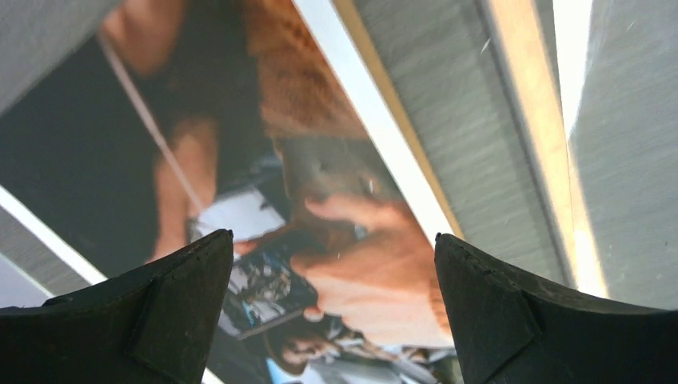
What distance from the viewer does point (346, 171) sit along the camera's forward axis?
21.6cm

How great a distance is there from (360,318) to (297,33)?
21.6cm

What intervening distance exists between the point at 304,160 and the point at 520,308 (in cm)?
15.9

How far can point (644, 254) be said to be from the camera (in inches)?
8.74

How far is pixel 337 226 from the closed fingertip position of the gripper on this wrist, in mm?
89

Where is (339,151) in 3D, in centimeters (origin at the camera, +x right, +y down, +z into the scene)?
(0.1, -2.6, 21.0)

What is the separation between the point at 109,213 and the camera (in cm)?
26.3

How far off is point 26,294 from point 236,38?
34.4 centimetres

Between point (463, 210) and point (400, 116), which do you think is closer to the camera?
point (400, 116)

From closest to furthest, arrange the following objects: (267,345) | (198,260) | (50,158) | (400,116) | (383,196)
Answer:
(198,260) → (400,116) → (383,196) → (50,158) → (267,345)

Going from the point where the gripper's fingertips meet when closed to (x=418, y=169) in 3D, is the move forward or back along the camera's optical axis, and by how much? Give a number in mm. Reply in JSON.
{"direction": "forward", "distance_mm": 59}

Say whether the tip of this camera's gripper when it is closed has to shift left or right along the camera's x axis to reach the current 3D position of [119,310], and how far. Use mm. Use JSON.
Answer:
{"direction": "left", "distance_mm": 44}

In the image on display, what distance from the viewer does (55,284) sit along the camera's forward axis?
31.9cm

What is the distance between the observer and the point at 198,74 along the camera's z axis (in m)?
0.20

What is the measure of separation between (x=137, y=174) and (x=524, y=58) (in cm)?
25.0

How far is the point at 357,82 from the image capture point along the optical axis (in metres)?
0.19

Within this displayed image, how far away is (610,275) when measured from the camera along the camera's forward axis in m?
0.23

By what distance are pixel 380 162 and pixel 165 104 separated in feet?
0.45

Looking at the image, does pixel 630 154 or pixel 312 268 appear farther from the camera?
pixel 312 268

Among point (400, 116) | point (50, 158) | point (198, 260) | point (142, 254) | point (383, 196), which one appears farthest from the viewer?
point (142, 254)

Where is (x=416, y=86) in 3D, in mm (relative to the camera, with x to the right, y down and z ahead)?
(43, -59, 187)

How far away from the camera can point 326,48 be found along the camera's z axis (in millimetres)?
181

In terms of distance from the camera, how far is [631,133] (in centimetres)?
18.6

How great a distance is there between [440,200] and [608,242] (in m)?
0.11

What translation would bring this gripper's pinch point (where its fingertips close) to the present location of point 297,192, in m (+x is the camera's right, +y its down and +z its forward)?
(-0.025, -0.019, 0.080)

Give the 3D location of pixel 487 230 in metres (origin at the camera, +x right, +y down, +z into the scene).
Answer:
(0.098, 0.024, 0.227)

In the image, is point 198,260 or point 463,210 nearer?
point 198,260
